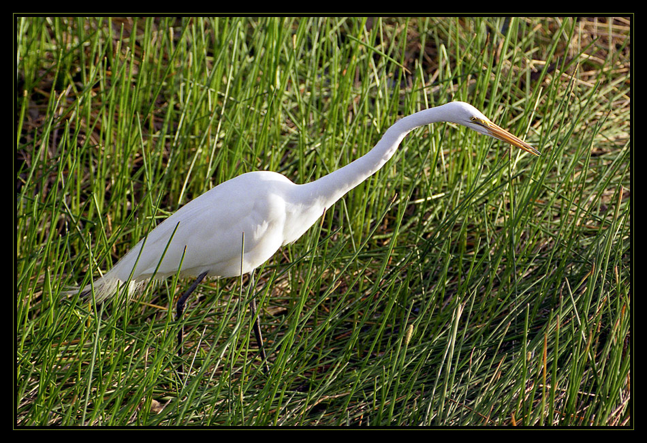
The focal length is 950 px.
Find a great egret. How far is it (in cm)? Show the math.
Position in the image: (263, 214)
Opposite edges: (83, 289), (481, 115)
Span in the image = √((481 − 83)² + (289 − 115)²) = 434 px
Actual span ≈ 80.0 cm
Depth = focal length × actual span ÷ span in the image = 950 × 80.0 ÷ 434 = 175.1 cm
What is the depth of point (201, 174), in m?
2.065
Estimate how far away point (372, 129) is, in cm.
199.4
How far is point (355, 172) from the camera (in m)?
1.675
